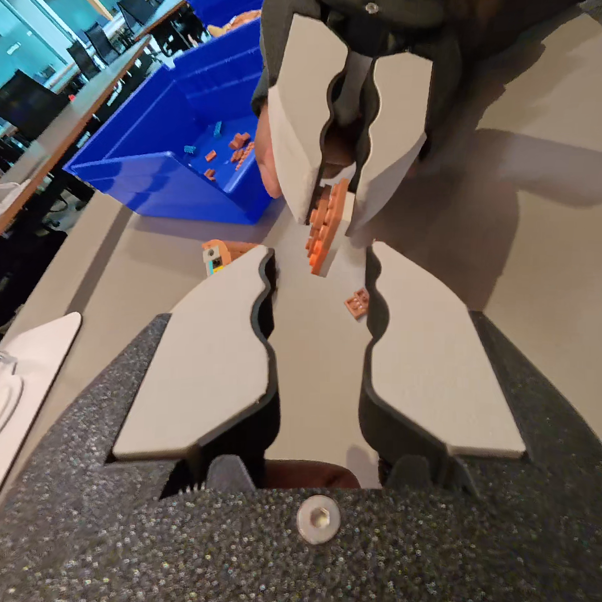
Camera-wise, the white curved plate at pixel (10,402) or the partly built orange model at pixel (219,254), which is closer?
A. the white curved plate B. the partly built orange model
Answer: B.
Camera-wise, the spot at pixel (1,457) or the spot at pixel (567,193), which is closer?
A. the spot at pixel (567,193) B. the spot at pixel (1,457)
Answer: A.
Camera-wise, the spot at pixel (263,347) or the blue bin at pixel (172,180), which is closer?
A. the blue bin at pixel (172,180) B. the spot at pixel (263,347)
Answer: B.
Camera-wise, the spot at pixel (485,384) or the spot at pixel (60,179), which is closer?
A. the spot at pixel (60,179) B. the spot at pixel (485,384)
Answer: B.
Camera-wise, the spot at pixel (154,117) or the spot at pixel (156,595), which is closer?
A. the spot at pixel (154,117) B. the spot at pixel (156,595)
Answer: B.
